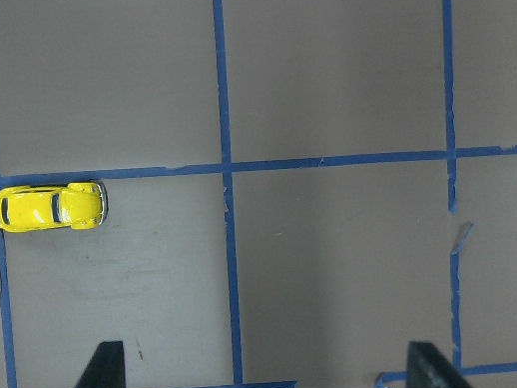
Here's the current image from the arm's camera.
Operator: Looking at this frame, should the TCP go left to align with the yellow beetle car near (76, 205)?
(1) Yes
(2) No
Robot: 1
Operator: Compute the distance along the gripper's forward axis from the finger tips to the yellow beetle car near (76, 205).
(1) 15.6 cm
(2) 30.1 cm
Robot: 2
